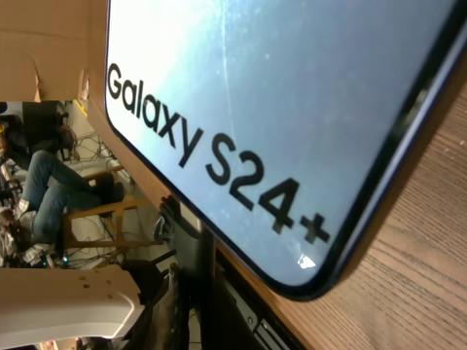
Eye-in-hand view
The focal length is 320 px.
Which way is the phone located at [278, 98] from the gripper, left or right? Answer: right
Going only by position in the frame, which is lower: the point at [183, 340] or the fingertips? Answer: the point at [183, 340]
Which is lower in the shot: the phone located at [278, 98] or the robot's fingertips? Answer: the robot's fingertips
